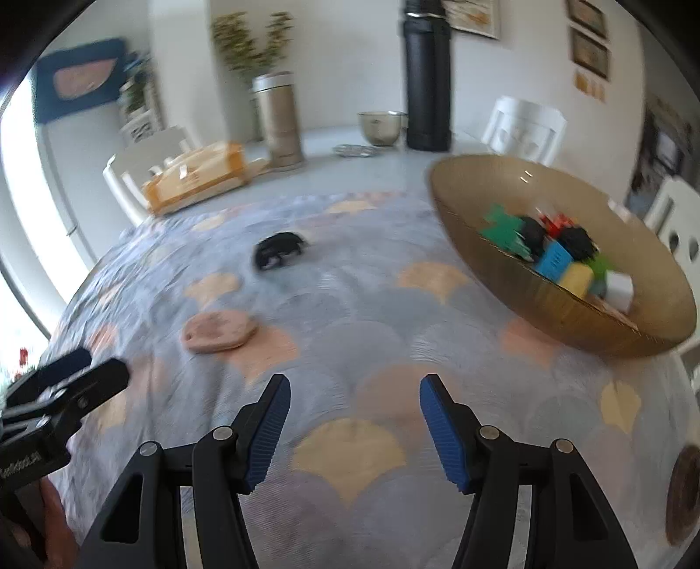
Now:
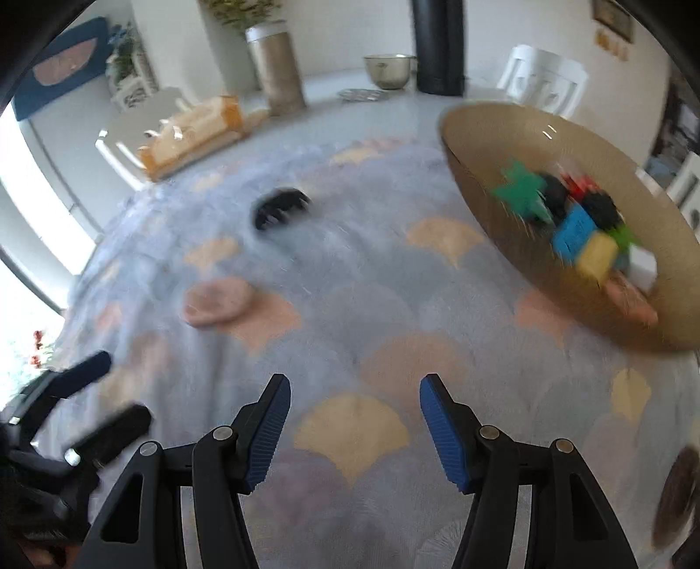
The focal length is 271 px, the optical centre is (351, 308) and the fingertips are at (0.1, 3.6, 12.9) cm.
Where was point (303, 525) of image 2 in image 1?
[298, 548]
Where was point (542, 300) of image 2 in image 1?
[525, 327]
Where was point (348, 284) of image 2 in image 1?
[343, 319]
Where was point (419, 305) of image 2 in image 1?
[411, 337]
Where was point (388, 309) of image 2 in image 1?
[381, 341]
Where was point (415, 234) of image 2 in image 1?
[406, 276]
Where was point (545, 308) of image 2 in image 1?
[528, 335]
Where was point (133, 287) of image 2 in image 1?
[131, 313]
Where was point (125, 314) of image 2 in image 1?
[122, 336]
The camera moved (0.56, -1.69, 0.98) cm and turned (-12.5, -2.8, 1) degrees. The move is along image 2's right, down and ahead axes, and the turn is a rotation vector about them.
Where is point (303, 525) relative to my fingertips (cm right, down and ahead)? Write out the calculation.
Match in image 1: (298, 548)
Lens distortion: too large to triangulate
Depth ~ 10.2 cm
Right of the camera ~ -2.4 cm
Down from the camera ~ 11.0 cm
From the fingertips = (right, down, depth) - fingertips = (-2.4, 11.0, 10.2) - (0.1, 3.6, 12.9) = (-2.5, 7.4, -2.7) cm
Is that point where the fingertips would close? no
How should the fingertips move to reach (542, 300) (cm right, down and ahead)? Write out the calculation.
Match in image 1: (525, 327)
Lens distortion: too large to triangulate
Depth ~ 14.7 cm
Right of the camera ~ 12.6 cm
Down from the camera ~ -0.5 cm
From the fingertips = (right, down, depth) - fingertips = (12.6, -0.5, 14.7) - (0.1, 3.6, 12.9) = (12.5, -4.1, 1.8) cm
Is that point where the fingertips would close? no
